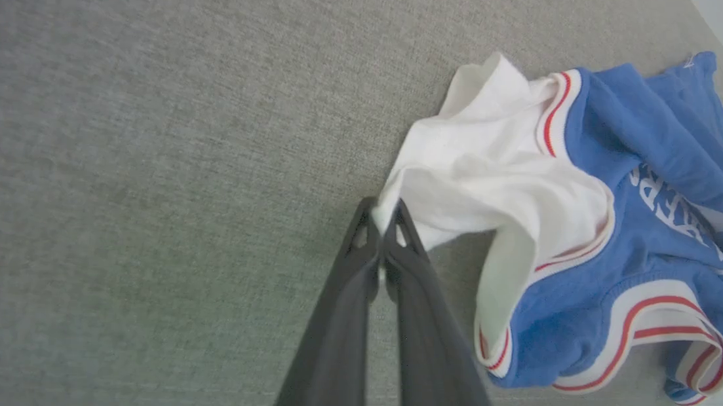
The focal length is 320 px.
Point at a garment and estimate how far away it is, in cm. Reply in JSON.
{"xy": [666, 274], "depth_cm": 18.5}
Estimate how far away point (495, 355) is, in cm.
12.7
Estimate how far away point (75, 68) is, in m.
0.087
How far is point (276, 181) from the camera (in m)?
0.110
